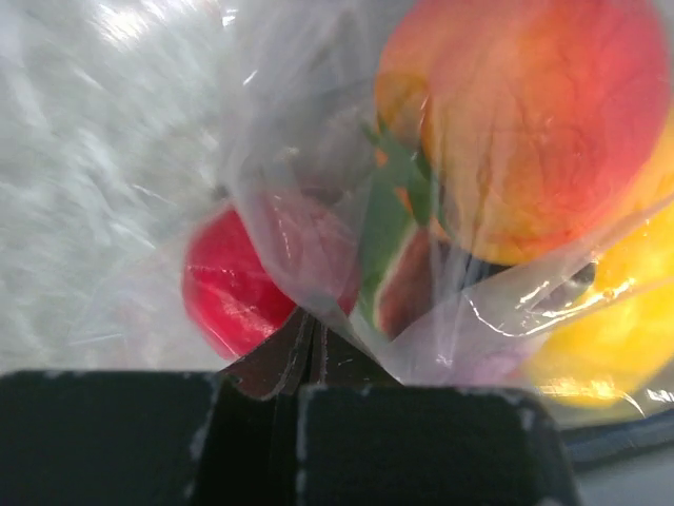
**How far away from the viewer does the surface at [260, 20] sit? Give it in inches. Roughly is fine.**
6 in.

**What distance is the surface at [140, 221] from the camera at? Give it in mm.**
204 mm.

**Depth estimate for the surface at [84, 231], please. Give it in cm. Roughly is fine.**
20 cm.

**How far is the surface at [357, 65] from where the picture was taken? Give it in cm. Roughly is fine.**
18 cm.

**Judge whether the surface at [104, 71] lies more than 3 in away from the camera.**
Yes.

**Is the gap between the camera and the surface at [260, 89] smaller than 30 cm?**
Yes.

